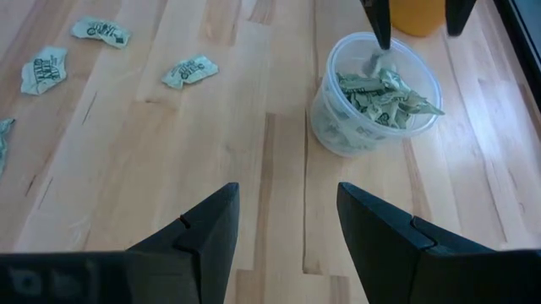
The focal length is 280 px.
Question: How far do the arm's fingertips sit from the green-and-white Stevia sachet near x=90, y=28? (Unit: centimetres) Leave out the unit.
Answer: 29.7

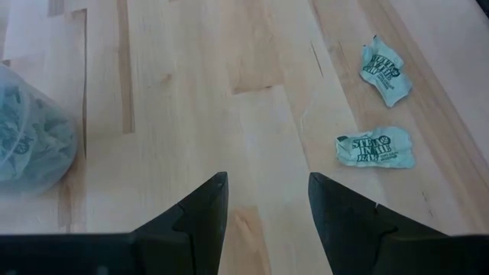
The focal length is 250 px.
Question: How far do the arm's fingertips sit from the pale green Stevia sachet near x=379, y=147? (Unit: centimetres) Leave out the unit.
Answer: 11.3

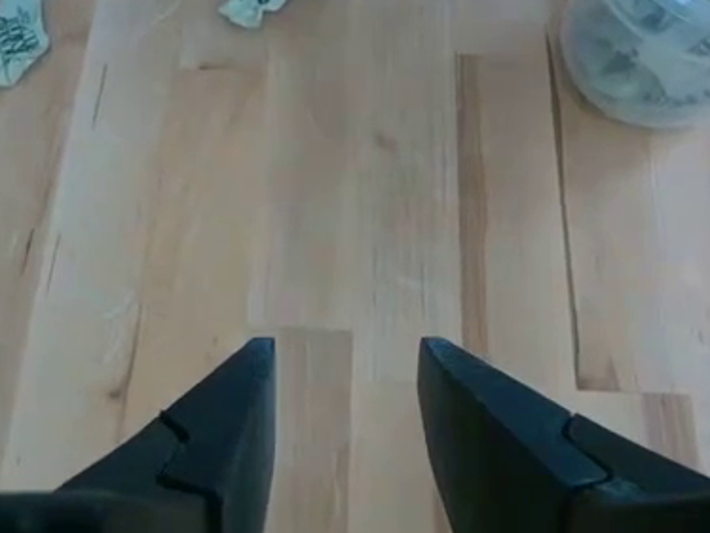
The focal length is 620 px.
Question: How far do the arm's fingertips sit from the translucent cup? (Unit: centimetres) Leave out the unit.
Answer: 18.7

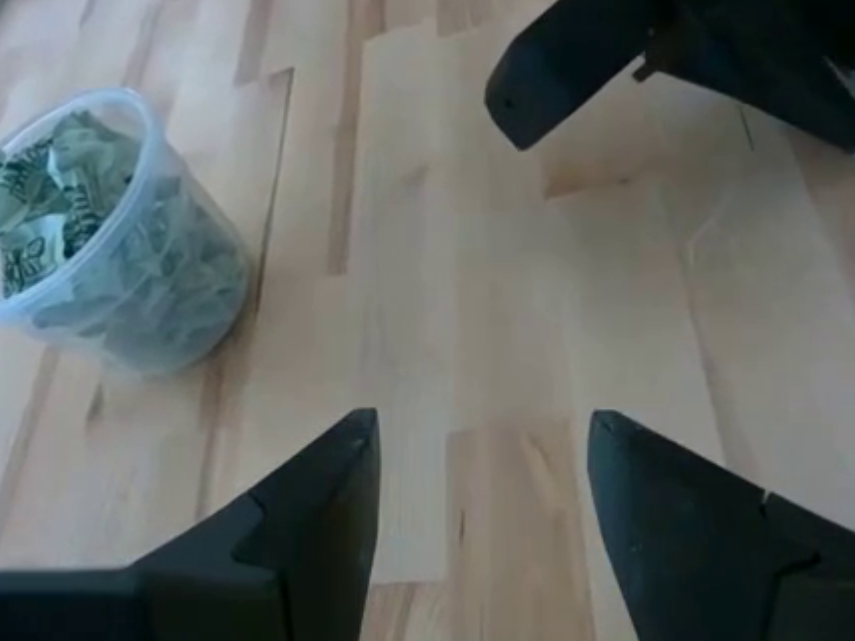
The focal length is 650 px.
Question: How far do the arm's fingertips sit from the translucent cup? (Unit: centimetres) Leave out the unit.
Answer: 17.7

